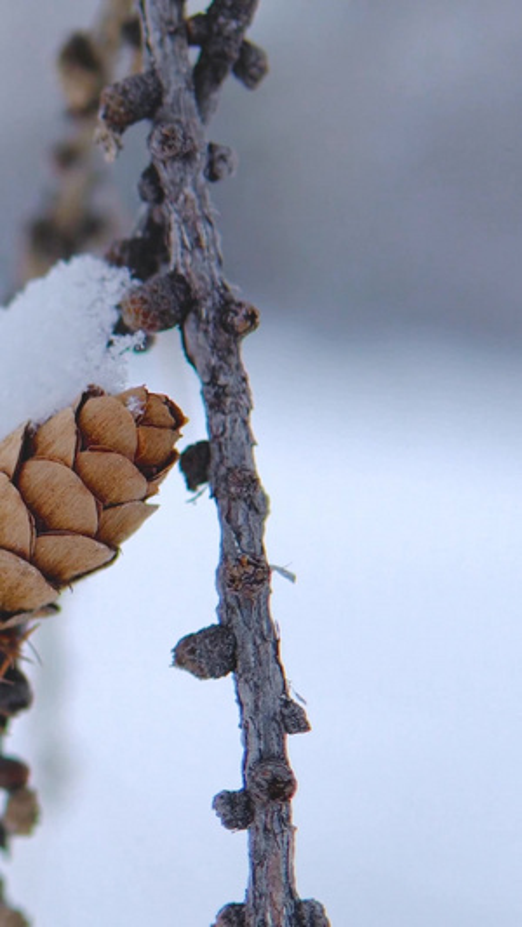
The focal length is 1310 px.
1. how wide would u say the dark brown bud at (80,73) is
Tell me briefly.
Maybe 0.6 centimeters.
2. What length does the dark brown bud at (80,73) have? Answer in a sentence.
It measures roughly 1.2 centimeters.
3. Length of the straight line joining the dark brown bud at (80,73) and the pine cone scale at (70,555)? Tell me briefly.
Roughly 7.9 centimeters in a straight line.
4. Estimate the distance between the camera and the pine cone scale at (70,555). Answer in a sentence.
The pine cone scale at (70,555) sits about 14.3 centimeters away.
